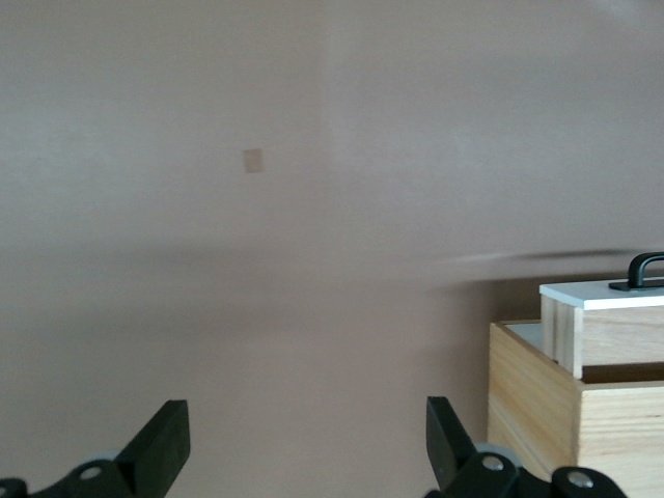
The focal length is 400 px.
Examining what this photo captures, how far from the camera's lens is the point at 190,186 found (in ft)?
1.68

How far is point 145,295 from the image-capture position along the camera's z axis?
1.745 ft

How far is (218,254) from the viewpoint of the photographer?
52.7 centimetres

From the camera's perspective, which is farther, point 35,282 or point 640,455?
point 35,282

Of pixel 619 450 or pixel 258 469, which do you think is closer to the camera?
pixel 619 450

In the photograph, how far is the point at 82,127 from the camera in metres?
0.50

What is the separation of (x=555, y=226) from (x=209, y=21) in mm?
514

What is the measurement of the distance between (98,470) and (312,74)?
48.1 cm

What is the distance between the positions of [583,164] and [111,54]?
2.011 ft

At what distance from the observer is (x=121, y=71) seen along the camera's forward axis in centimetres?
48.7

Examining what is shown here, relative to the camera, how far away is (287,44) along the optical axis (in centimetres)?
48.9

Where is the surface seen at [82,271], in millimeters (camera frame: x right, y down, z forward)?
(-332, 23, 524)

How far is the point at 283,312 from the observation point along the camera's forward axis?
54.3cm

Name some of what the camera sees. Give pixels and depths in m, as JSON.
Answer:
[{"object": "pulled-out drawer", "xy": [612, 323], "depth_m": 0.409}]

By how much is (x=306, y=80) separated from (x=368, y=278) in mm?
264

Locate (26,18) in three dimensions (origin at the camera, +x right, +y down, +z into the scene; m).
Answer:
(-0.365, -0.279, 0.474)

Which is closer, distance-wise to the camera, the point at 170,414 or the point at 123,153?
the point at 170,414

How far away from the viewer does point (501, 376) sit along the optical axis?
0.53 meters
